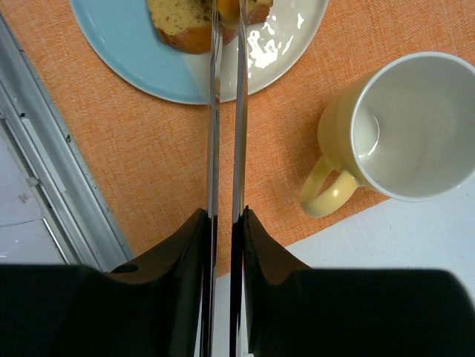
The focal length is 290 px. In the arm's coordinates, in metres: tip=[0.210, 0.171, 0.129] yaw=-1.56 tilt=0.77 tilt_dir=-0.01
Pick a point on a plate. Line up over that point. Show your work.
Plate: at (117, 29)
Going straight down, the gripper lands at: (227, 187)
Gap right in the image ≈ -0.090 m
Gap up in the image ≈ 0.129 m
Image right, in the arm's axes = (cos(yaw), sin(yaw)) = (cos(-1.56), sin(-1.56)) = (0.011, -1.000)
Image up, in the arm's axes = (-sin(yaw), cos(yaw)) = (1.000, 0.011)
Move = gap right × image right + gap up × image up = -0.090 × (0.011, -1.000) + 0.129 × (1.000, 0.011) = (0.128, 0.091) m
Goal = tip + move = (0.210, 0.171) + (0.128, 0.091) = (0.338, 0.262) m
Distance to move = √(0.128² + 0.091²) = 0.157 m
Lined up to begin with (within 0.02 m)? 0.157 ≥ 0.02, so no
